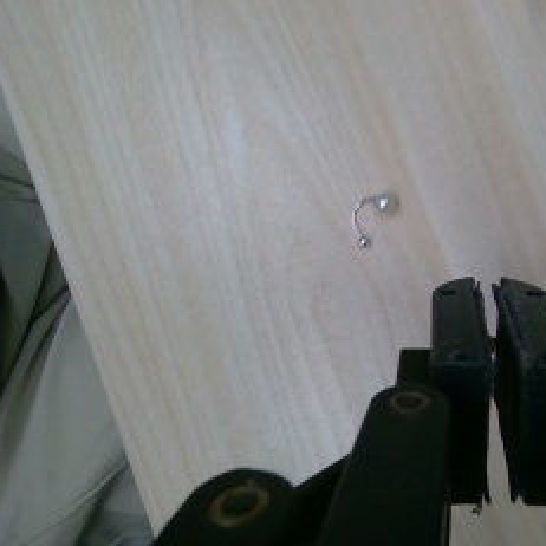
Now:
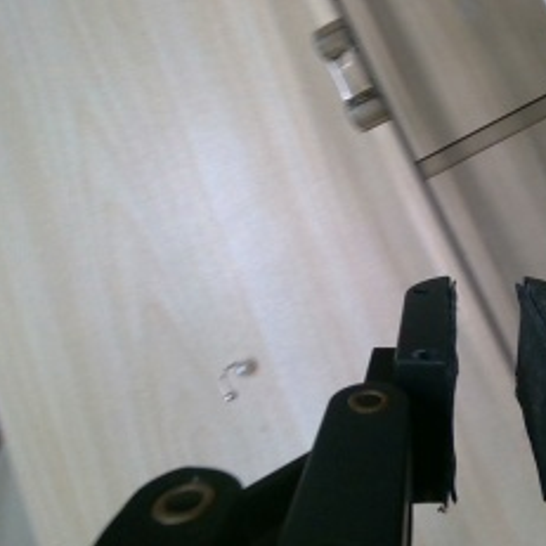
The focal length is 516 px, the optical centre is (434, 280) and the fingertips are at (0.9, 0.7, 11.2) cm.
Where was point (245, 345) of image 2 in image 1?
[384, 175]
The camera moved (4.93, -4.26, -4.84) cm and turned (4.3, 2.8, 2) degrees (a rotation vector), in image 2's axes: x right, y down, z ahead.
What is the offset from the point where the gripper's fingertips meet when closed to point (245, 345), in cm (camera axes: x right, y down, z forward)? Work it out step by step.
Match in image 1: (384, 175)
Lens distortion: small
Without the rotation = (384, 175) rotated by (-4.3, -2.8, -2) degrees = (356, 217)
Parallax in y = 217 - 345 = -128 px
Pixels from centre = 217 - 280 = -63 px
Depth = (focal length * move down - pixels from centre * move ahead) / parallax = (516 * (-4.26) - (-63) * (-4.84)) / (-128) = (-2198.16 - 304.92) / (-128) = -2503.08 / (-128) = 19.6 cm
Right of the camera = (x - centre x) * depth / focal length = (245 - 434) * 19.6 / 516 = -7.2 cm
Down from the camera = (y - centre y) * depth / focal length = (345 - 280) * 19.6 / 516 = 2.5 cm
Offset = (right, down, depth) - fingertips = (-7.2, 2.5, 19.6) - (0.9, 0.7, 11.2) = (-8.1, 1.8, 8.4) cm
Between the fingers? no
